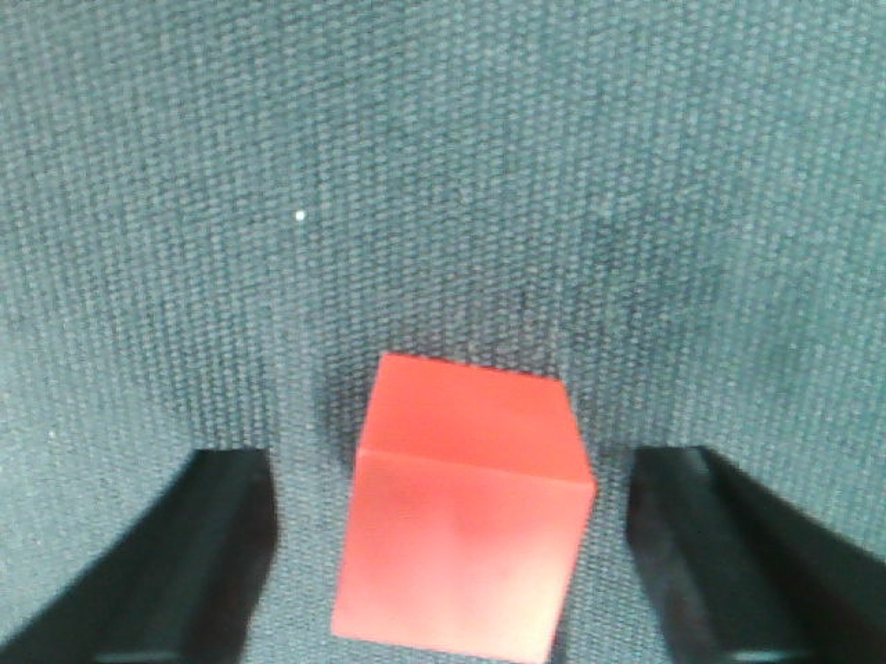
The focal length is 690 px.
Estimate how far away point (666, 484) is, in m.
0.11
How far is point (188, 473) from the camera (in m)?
0.11
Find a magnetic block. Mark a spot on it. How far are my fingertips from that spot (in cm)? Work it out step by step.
Where the fingertips would meet: pixel (442, 480), depth ~ 12.0 cm
Magnetic block: pixel (464, 519), depth ~ 9.9 cm
Ahead = object depth - fingertip depth = 9.9 - 12.0 = -2.1 cm
Right of the fingertips ~ 0.3 cm
Down from the fingertips ~ 0.0 cm
Straight-line distance = sqrt(ahead**2 + right**2 + down**2) = sqrt((-2.1)**2 + 0.3**2 + 0.0**2) = 2.1 cm
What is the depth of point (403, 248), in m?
0.12
